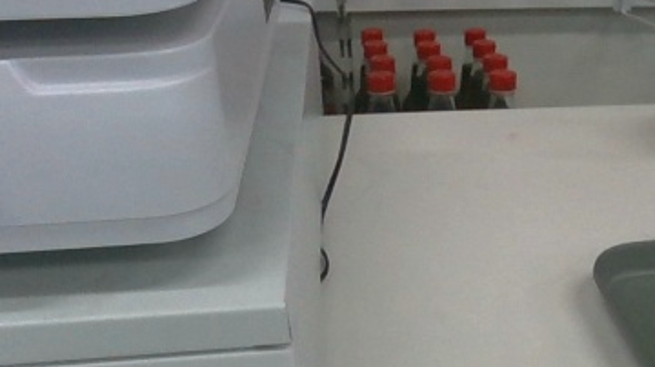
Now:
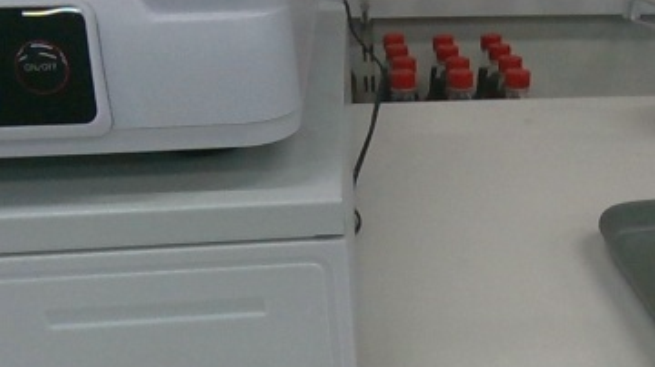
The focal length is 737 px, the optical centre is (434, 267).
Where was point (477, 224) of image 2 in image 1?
[458, 265]
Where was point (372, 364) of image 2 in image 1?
out of view
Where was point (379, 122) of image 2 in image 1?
[351, 139]
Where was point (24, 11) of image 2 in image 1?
out of view
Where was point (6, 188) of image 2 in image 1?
out of view
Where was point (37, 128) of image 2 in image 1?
out of view
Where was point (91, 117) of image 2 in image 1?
out of view
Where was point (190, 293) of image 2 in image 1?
out of view
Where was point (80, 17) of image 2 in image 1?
out of view
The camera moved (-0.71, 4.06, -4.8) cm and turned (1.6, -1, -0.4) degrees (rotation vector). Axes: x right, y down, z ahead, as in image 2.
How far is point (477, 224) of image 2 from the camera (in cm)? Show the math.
Match in image 1: (458, 265)
Lens distortion: small
Corrected for the turn = (458, 265) rotated by (-1.6, 1, 0.4) degrees = (471, 286)
Disparity in y = 286 − 224 = 62 px
Pixels from centre = 286 − 267 = 19 px
Depth = (focal length × move down − pixels from centre × move ahead) / disparity = (737 × 4.06 − 19 × (-4.8)) / 62 = (2992.22 − (-91.2)) / 62 = 3083.42 / 62 = 49.7 cm
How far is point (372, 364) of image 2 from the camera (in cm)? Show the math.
Match in image 1: out of view, so can't triangulate
Depth ≈ 35.9 cm
